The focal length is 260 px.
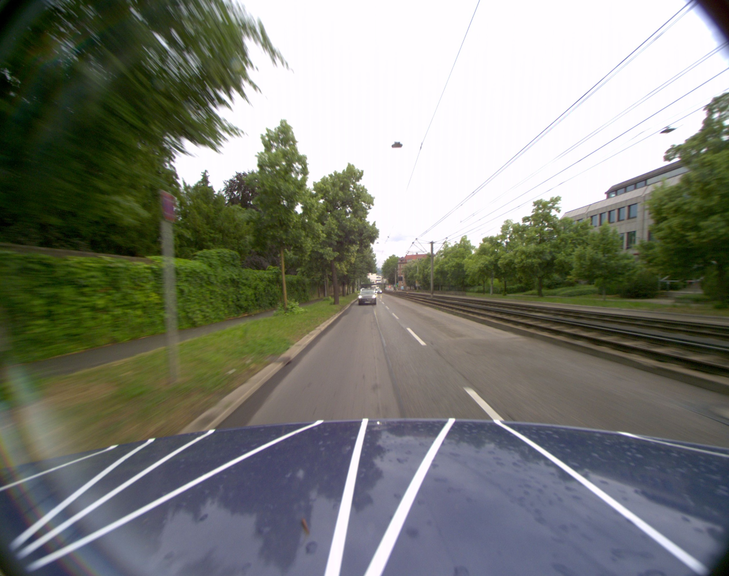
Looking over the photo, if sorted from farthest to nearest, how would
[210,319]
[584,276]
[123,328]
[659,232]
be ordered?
1. [584,276]
2. [659,232]
3. [210,319]
4. [123,328]

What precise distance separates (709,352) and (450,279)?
195ft

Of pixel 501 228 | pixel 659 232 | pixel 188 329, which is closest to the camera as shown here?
pixel 188 329

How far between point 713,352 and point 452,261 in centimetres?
5768

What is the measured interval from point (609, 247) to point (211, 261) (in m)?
29.6

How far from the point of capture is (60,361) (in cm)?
587

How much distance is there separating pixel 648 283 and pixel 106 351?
3752 cm

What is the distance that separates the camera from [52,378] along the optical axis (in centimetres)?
447

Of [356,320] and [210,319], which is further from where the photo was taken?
[356,320]

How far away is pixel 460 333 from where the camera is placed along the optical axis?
9024 mm

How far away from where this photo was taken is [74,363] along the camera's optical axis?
5872 millimetres

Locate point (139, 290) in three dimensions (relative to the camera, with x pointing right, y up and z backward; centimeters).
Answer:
(-738, 1, -834)

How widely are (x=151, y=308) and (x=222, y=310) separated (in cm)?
373

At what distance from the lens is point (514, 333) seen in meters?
8.20

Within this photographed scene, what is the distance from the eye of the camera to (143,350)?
7117 mm

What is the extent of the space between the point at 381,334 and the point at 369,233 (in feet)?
31.1

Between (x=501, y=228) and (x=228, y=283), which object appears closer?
(x=228, y=283)

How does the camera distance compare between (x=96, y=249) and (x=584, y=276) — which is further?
(x=584, y=276)

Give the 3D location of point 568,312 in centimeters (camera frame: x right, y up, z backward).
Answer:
(1103, -119, -1396)

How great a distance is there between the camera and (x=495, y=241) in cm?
3867

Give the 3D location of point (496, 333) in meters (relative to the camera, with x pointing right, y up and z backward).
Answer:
(4.58, -1.48, -9.01)

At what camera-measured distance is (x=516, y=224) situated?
123 ft

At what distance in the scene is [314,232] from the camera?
47.6ft
